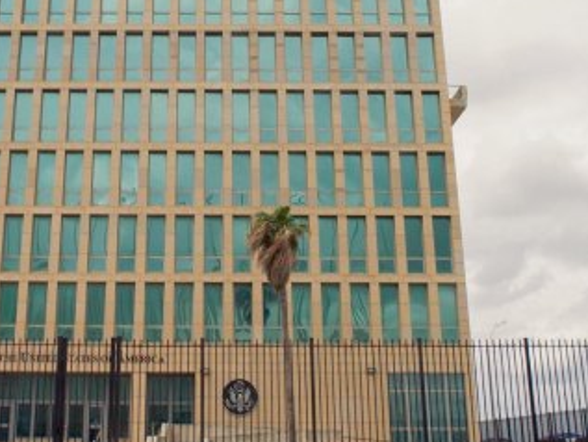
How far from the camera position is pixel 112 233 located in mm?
45205

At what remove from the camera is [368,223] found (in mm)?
47177

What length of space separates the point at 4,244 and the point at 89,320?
6615mm

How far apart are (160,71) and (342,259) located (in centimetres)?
1572

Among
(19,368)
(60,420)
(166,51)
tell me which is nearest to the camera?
(60,420)

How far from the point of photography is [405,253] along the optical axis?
47089 mm

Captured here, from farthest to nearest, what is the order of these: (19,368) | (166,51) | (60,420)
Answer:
1. (166,51)
2. (19,368)
3. (60,420)

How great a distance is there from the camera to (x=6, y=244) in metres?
44.6

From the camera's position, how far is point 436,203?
48177mm

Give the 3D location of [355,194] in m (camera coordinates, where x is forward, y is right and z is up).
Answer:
(47.62, 3.47, 1.55)

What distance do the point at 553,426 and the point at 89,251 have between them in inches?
1277

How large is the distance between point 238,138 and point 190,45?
690cm

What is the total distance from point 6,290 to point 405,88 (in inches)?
1028

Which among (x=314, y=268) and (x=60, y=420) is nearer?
(x=60, y=420)

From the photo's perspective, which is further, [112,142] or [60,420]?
[112,142]

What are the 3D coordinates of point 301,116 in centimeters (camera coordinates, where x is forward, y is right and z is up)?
(4882, 41, 623)

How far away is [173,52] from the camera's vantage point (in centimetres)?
4927

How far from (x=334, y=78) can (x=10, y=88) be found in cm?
1952

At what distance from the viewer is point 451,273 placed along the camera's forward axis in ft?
155

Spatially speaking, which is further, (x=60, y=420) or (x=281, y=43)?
(x=281, y=43)

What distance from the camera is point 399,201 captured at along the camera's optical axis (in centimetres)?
4780

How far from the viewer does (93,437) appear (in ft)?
138

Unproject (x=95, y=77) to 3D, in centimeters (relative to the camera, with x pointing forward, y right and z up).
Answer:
(4817, -1193, 868)
